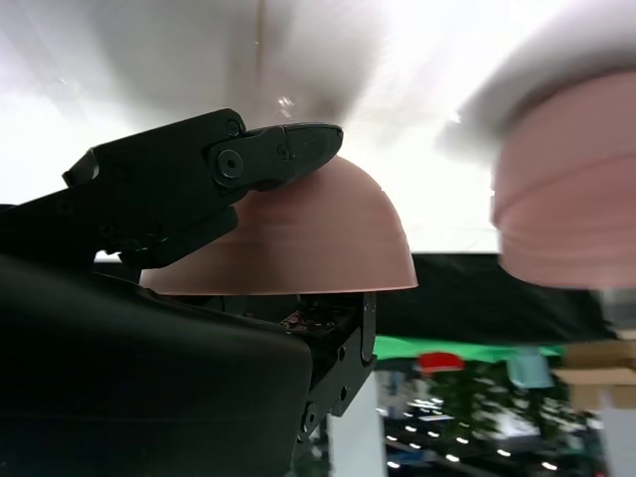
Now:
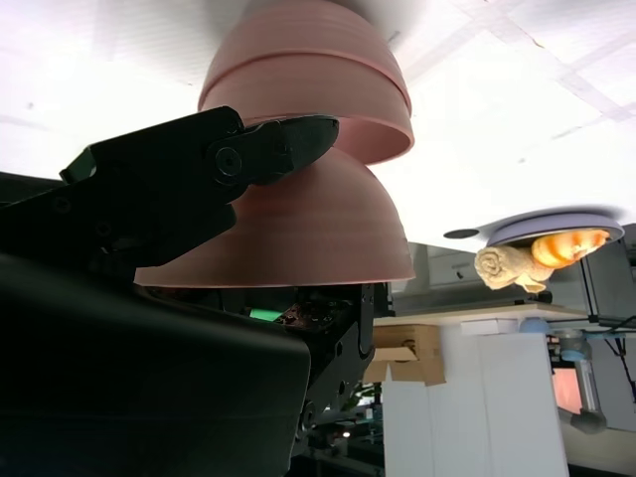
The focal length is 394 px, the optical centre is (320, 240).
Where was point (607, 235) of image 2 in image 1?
out of view
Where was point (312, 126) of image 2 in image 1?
on the gripper
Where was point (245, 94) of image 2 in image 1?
[593, 206]
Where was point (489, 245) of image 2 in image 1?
out of view
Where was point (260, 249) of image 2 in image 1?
moved
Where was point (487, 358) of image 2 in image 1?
out of view
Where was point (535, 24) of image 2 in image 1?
out of view
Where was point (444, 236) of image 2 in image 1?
out of view
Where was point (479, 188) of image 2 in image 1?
out of view
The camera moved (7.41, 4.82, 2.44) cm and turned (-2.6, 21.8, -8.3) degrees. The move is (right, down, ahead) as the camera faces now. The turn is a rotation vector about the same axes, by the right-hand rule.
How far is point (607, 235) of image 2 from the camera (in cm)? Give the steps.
In image 1: out of view, so can't triangulate
Estimated depth ≈ 56.5 cm
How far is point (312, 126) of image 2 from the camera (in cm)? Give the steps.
In image 1: it moves with the camera, so can't triangulate
Estimated depth ≈ 11.3 cm
